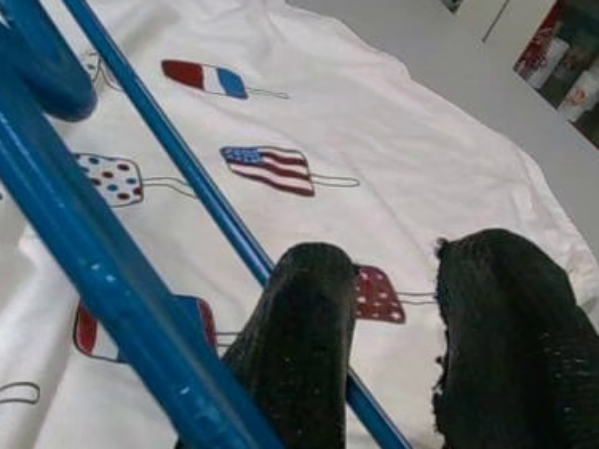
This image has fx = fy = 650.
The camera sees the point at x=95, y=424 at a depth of 19.7cm.
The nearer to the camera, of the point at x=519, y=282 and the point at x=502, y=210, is the point at x=519, y=282.
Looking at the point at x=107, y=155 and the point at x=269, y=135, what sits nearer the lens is the point at x=107, y=155.
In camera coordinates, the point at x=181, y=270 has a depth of 26.0cm.
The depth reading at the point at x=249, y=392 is 6.6cm.
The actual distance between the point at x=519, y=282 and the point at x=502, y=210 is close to 35.7cm.
